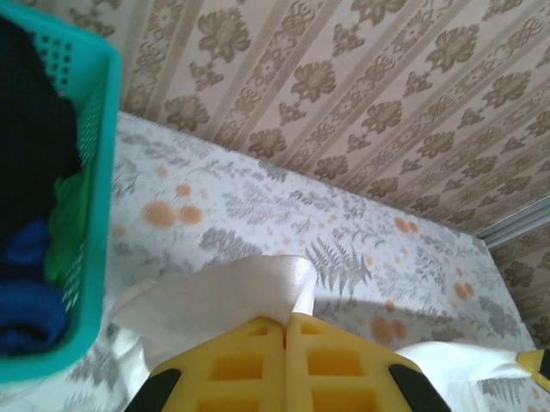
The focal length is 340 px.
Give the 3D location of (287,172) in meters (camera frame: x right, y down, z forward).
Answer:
(0.017, -0.060, 0.594)

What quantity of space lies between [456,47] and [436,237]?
0.433 m

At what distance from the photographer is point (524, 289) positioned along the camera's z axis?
820mm

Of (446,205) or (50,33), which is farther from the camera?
(446,205)

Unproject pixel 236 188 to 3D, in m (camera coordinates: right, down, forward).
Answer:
(-0.062, -0.028, 0.508)

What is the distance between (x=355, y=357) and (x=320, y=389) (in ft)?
0.045

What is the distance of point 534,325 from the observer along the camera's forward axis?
780mm

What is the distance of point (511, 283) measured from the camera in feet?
2.782

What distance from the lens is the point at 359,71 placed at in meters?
0.475

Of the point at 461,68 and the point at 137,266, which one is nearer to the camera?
the point at 137,266

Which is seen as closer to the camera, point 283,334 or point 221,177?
point 283,334

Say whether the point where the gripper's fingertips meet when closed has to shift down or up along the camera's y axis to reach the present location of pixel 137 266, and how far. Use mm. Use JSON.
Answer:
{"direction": "down", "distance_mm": 31}

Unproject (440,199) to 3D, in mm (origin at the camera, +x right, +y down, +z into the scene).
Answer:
(372, -16, 762)

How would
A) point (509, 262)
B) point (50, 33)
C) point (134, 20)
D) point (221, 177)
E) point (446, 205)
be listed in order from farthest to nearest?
1. point (509, 262)
2. point (446, 205)
3. point (221, 177)
4. point (134, 20)
5. point (50, 33)

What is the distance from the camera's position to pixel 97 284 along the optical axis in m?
0.238

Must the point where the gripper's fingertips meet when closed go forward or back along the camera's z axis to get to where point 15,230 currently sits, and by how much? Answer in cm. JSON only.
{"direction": "forward", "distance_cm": 16.3}

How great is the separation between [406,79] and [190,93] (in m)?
0.319

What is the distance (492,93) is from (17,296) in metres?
0.646

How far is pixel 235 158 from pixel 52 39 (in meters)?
0.274

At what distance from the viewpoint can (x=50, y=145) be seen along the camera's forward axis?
27.9 centimetres

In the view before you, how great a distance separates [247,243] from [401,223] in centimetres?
38.8

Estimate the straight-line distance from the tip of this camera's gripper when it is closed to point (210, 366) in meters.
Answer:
0.032

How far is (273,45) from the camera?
43.2cm

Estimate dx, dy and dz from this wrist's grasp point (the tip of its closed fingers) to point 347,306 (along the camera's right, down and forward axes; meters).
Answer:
(0.102, 0.115, 0.404)

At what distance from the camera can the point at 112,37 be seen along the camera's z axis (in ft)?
1.329

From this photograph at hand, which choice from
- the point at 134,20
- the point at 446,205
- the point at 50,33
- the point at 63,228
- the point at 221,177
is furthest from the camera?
the point at 446,205

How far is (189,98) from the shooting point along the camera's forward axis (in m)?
0.486
